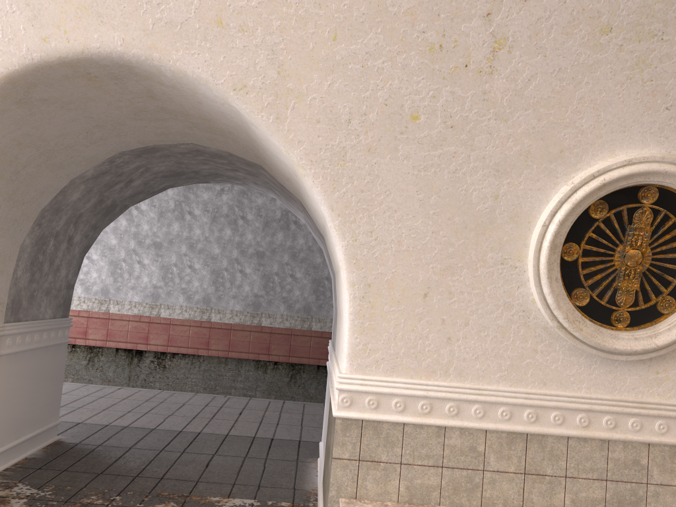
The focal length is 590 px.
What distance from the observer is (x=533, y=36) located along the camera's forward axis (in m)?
2.96

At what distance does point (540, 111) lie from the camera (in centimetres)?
318

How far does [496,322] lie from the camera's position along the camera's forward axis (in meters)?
3.54

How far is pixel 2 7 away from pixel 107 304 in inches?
367

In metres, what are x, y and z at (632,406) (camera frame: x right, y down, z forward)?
(1.79, 0.93, 3.55)

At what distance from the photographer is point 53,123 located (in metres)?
3.87

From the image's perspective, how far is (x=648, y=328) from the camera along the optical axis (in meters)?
3.53

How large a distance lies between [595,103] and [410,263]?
4.36ft

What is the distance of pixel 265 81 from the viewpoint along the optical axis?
313cm

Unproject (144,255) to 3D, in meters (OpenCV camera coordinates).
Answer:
(-3.79, 0.05, 11.47)

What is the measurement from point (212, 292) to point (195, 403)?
11.7 feet

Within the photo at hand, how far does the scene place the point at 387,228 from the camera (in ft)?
11.3

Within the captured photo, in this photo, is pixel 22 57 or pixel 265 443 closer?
pixel 22 57

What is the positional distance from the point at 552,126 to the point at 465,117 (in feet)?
1.59

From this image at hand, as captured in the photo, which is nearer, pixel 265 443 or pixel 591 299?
pixel 591 299

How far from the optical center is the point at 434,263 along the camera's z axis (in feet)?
11.4

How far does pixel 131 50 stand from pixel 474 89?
5.98 ft

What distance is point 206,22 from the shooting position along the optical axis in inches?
117

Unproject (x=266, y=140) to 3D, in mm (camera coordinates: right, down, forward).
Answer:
(-432, -683, 3530)

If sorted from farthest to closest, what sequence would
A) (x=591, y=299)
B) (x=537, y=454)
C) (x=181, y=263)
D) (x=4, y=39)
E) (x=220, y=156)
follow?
(x=181, y=263), (x=220, y=156), (x=591, y=299), (x=537, y=454), (x=4, y=39)

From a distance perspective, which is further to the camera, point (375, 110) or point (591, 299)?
point (591, 299)

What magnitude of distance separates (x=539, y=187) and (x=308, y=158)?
1337mm

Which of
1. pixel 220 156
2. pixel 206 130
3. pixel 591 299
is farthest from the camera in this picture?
pixel 220 156
